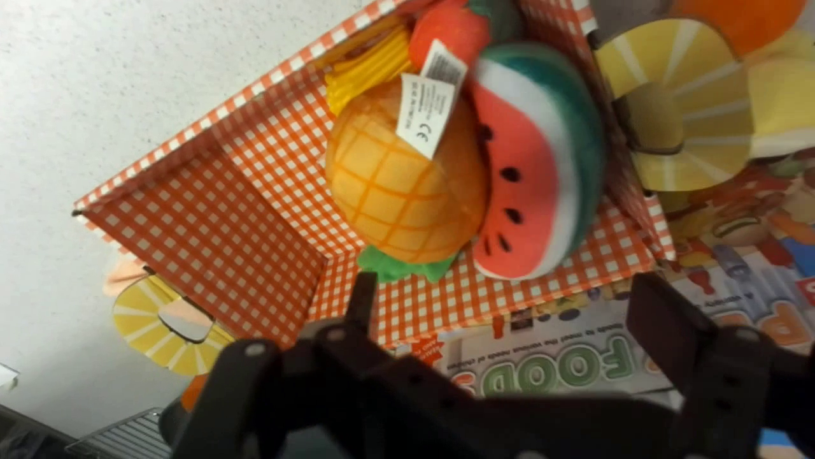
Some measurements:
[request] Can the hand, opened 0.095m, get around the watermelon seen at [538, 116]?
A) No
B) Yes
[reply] B)
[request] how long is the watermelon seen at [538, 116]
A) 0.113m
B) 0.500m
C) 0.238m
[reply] A)
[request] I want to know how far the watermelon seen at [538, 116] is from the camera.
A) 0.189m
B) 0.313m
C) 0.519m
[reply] A)
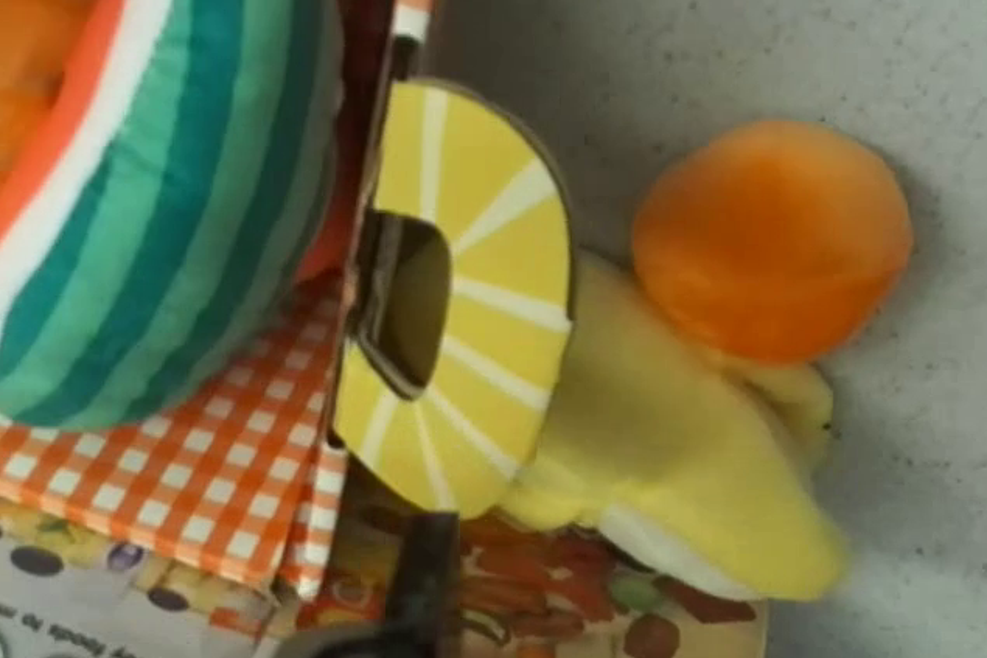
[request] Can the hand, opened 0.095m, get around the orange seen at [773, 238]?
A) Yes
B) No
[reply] A)
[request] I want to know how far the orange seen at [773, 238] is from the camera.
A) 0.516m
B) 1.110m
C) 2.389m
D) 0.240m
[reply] D)
